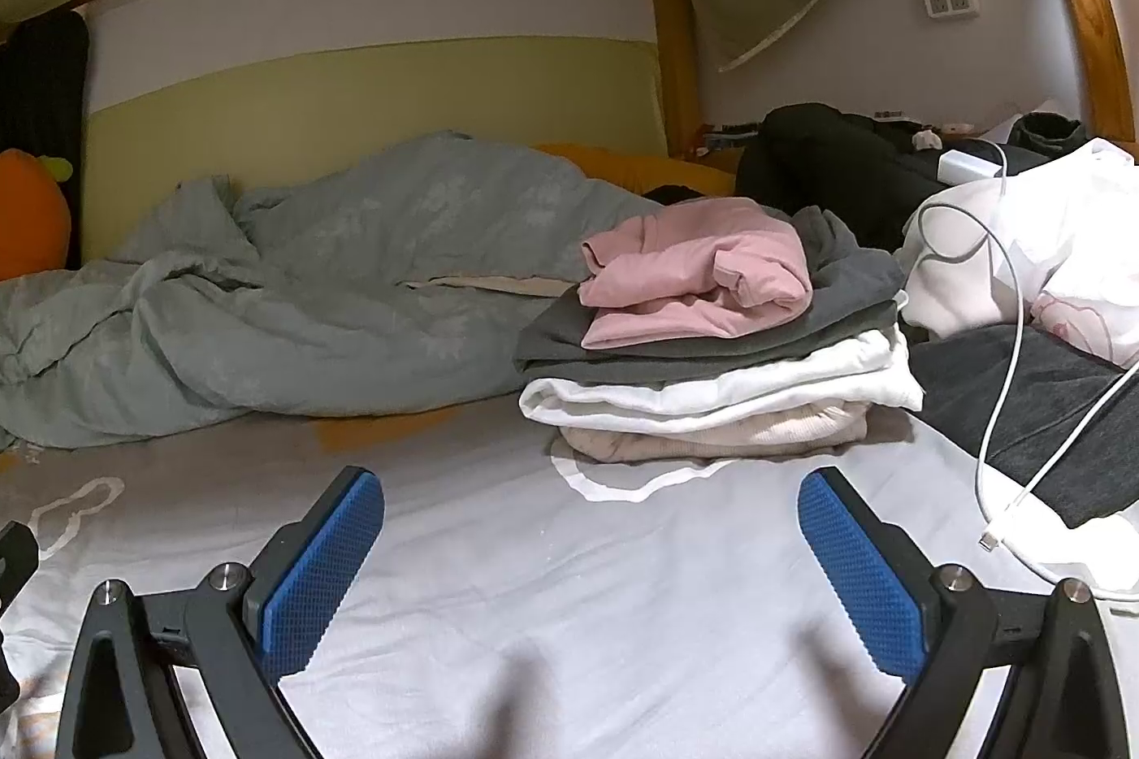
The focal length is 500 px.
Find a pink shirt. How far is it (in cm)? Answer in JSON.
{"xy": [699, 266], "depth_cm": 26.7}
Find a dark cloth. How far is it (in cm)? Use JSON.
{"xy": [857, 281], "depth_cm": 24.5}
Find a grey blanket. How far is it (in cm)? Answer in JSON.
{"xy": [270, 303], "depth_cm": 43.0}
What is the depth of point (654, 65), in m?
1.160
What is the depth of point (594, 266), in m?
0.322
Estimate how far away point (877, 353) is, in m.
0.241
